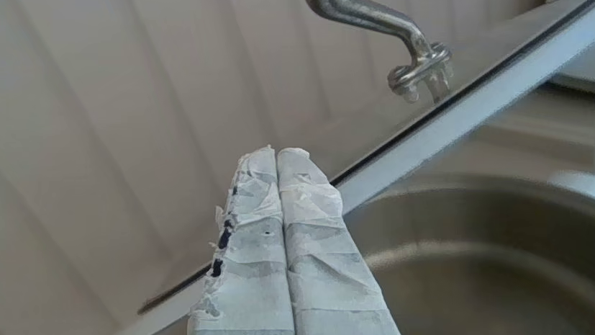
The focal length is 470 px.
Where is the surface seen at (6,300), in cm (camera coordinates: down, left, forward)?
(10.5, 22.9, 33.8)

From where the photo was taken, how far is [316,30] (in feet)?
1.571

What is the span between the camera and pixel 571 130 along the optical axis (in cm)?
59.8

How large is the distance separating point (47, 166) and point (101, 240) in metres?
0.081

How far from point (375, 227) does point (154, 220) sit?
0.681 ft

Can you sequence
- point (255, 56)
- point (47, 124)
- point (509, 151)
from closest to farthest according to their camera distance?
point (47, 124), point (255, 56), point (509, 151)

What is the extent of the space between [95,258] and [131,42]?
183 millimetres

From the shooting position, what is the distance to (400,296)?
1.469 feet

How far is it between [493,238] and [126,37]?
35.7cm

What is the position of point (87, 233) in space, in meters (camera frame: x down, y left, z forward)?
(0.055, 0.175, 0.370)

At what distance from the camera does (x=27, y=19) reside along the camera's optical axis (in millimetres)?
301

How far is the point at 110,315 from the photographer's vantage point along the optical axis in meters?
0.407

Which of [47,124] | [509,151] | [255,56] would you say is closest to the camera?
[47,124]

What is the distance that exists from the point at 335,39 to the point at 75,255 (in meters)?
0.330

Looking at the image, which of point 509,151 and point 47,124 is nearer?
point 47,124

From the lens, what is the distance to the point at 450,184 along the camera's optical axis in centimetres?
44.1

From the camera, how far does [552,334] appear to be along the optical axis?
15.47 inches

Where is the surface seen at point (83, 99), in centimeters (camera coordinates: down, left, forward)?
(-5.2, 16.1, 34.0)

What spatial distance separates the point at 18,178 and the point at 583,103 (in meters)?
0.645

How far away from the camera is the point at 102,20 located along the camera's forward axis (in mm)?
335

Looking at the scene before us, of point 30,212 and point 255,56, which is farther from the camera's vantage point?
point 255,56

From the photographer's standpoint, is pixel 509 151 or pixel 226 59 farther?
pixel 509 151

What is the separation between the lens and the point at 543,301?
0.410 metres
